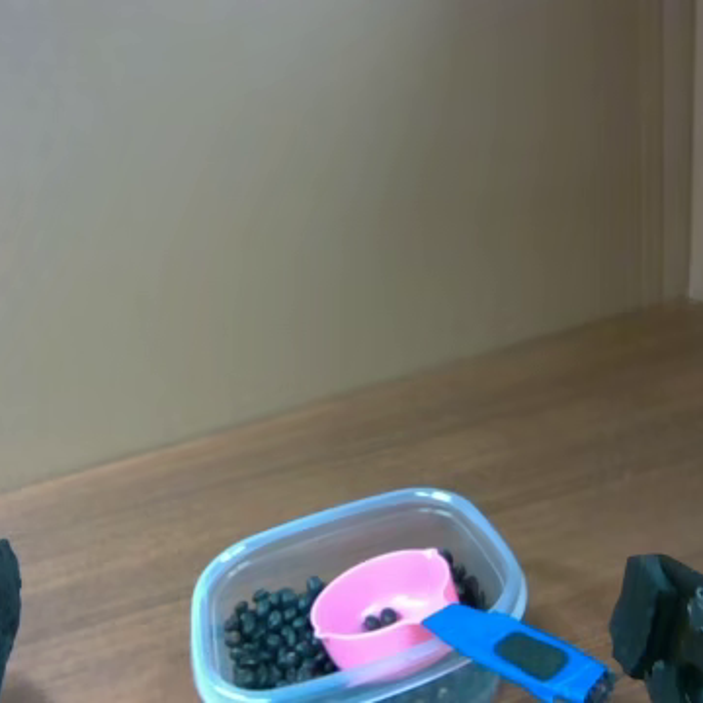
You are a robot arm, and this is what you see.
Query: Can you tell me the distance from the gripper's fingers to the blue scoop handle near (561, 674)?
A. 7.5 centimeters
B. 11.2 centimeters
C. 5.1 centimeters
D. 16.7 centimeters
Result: D. 16.7 centimeters
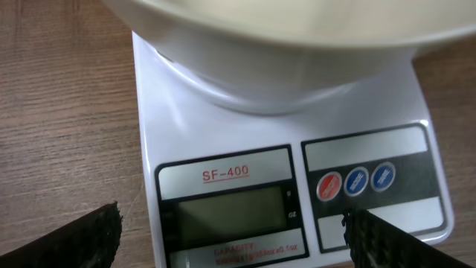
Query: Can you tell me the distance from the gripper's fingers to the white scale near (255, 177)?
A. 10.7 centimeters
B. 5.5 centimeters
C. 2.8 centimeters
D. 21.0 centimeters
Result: C. 2.8 centimeters
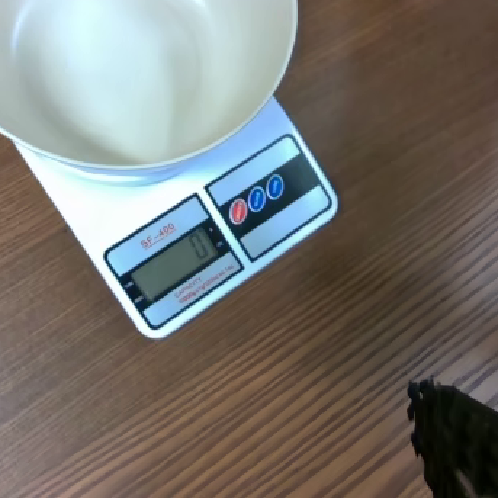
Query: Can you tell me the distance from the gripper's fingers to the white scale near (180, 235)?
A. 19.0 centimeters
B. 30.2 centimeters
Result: A. 19.0 centimeters
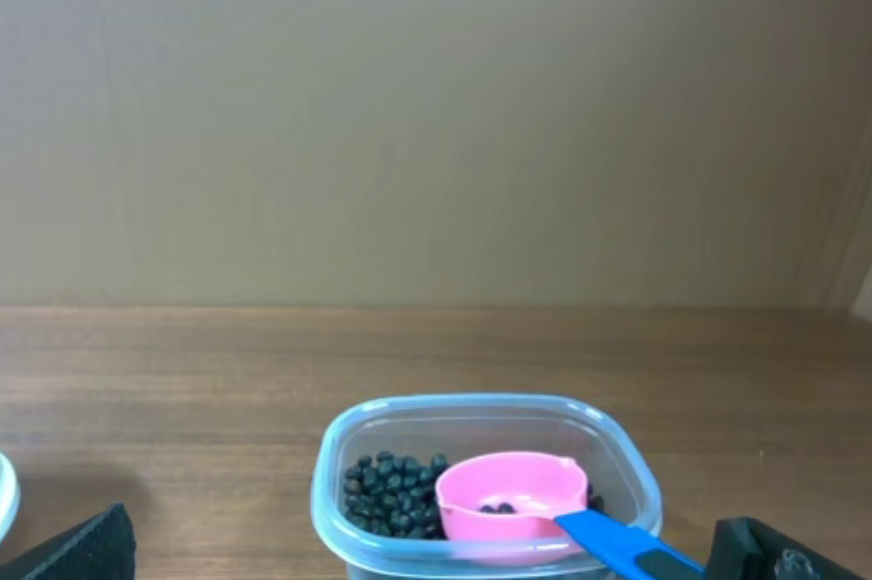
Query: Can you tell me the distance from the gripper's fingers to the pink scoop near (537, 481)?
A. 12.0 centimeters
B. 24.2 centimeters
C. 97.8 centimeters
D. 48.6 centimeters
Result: B. 24.2 centimeters
